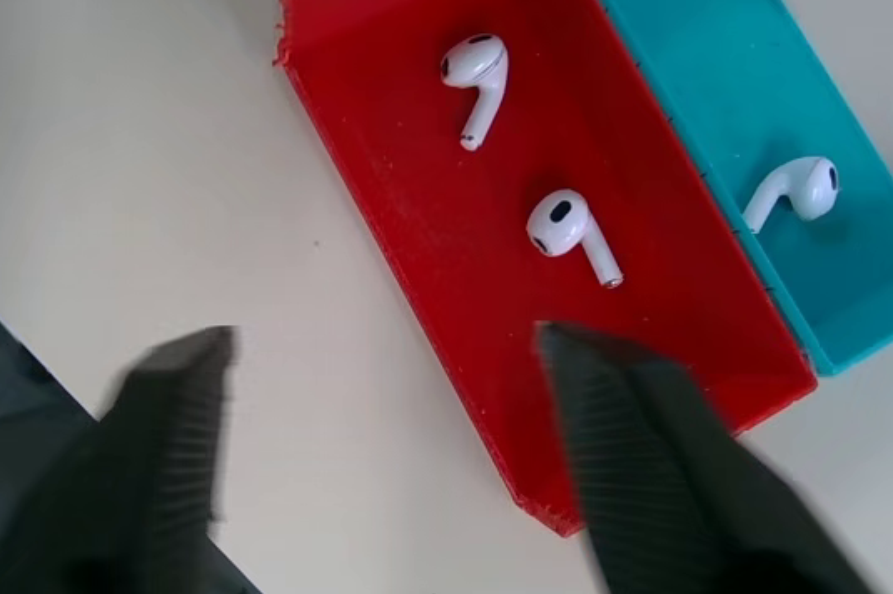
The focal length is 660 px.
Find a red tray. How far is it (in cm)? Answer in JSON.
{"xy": [393, 110], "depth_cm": 22.7}
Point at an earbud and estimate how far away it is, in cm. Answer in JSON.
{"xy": [560, 222], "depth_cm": 21.4}
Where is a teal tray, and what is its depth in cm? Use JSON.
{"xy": [730, 67], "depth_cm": 24.4}
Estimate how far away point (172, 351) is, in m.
0.095
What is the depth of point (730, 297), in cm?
20.8
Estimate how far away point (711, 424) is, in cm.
7.0
